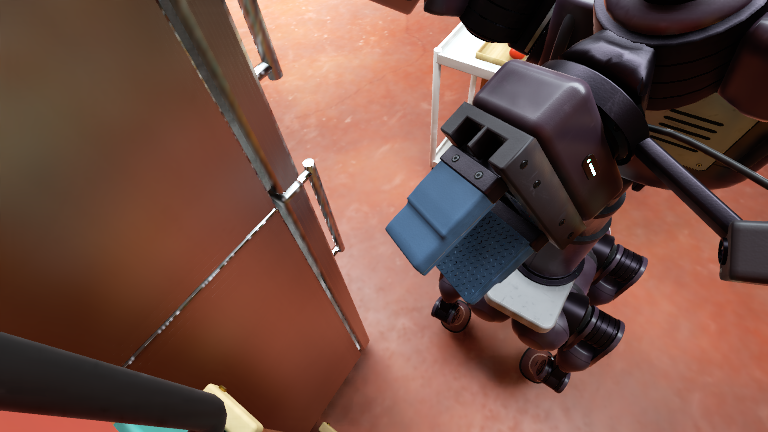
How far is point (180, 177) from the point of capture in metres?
0.41

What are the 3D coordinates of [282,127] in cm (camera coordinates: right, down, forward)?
(-62.3, -54.3, 225.9)

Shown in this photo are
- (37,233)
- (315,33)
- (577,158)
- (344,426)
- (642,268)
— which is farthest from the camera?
(315,33)

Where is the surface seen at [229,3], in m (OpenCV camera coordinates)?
(-1.320, -1.815, 3.146)

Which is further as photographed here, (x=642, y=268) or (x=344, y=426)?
(x=344, y=426)

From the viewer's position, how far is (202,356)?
0.59 metres

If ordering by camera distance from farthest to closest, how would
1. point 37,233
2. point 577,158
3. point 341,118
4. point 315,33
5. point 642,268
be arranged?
point 315,33 → point 341,118 → point 642,268 → point 37,233 → point 577,158

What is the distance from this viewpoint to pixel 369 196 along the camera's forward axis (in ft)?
6.31

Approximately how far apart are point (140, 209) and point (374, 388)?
1.25m

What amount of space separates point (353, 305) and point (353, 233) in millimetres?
724

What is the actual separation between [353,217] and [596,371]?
1.21 metres

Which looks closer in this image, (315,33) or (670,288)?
(670,288)

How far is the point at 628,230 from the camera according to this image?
5.584 ft

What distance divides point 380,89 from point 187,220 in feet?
6.93

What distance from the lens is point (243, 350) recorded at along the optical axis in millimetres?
693

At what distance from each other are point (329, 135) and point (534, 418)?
171.9 centimetres

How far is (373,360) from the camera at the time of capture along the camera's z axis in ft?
4.85

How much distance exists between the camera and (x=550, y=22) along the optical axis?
1.553 ft

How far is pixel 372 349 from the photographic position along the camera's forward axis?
4.931 feet

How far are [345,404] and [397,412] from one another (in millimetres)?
199

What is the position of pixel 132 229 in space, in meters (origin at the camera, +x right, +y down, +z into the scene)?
(-0.269, 0.014, 0.393)

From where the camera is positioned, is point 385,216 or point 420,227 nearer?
point 420,227

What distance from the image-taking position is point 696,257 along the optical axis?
1.61 metres
